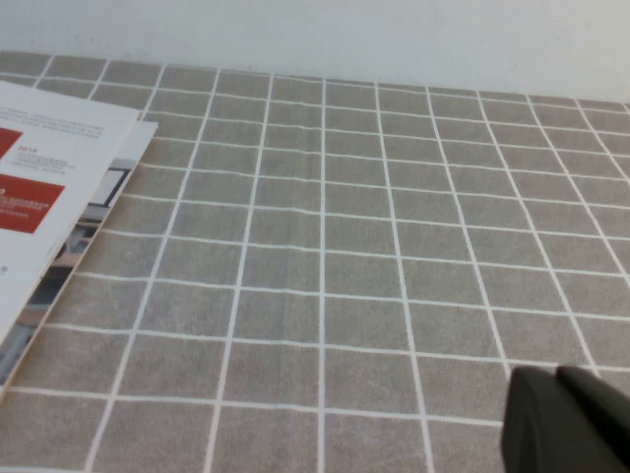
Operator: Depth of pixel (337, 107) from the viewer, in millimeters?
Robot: Its depth is about 498 millimeters.
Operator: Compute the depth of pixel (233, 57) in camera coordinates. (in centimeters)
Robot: The camera is 53 centimeters from pixel (233, 57).
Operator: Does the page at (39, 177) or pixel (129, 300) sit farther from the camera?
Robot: The page at (39, 177) is the more distant one.
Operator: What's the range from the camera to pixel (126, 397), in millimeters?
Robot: 279 millimeters or so.
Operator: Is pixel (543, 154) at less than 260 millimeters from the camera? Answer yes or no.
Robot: No
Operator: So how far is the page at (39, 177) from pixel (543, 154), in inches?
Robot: About 15 inches.
